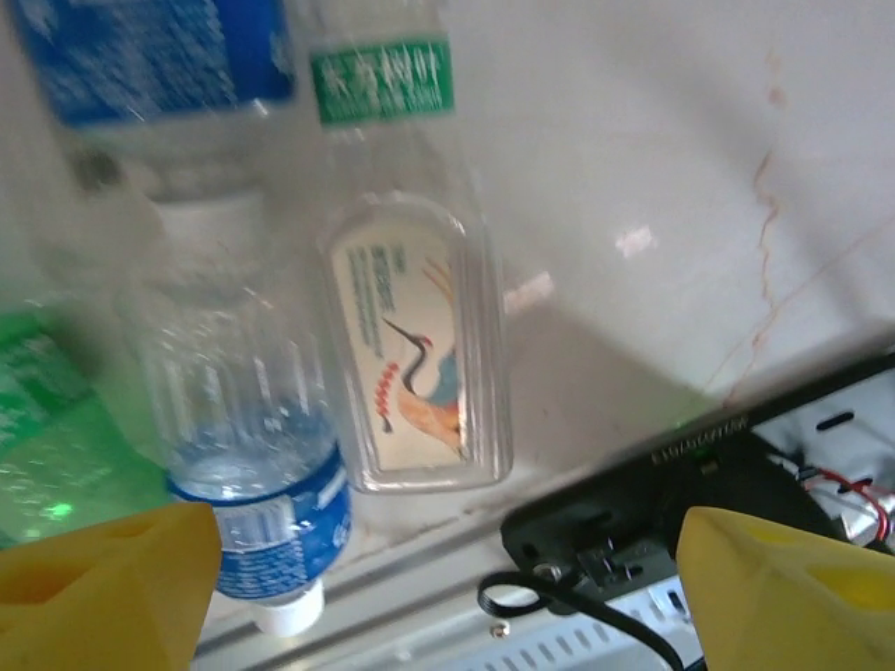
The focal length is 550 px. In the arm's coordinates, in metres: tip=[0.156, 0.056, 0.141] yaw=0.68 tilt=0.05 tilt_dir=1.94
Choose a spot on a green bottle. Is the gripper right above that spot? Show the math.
Green bottle: at (73, 474)
Going straight down, the gripper lands at: (447, 335)
Offset right in the image ≈ -0.128 m
Offset up in the image ≈ -0.049 m
Image right, in the arm's axes = (cos(yaw), sin(yaw)) = (cos(0.68), sin(0.68)) = (0.778, 0.629)
Image up, in the arm's axes = (-sin(yaw), cos(yaw)) = (-0.629, 0.778)
Move = offset right × image right + offset up × image up = -0.128 × (0.778, 0.629) + (-0.049) × (-0.629, 0.778) = (-0.069, -0.119) m
Goal = tip + move = (0.156, 0.056) + (-0.069, -0.119) = (0.087, -0.063) m
Length of the move = √((-0.069)² + (-0.119)²) = 0.138 m
Lined up (within 0.02 m)? 0.138 ≥ 0.02, so no
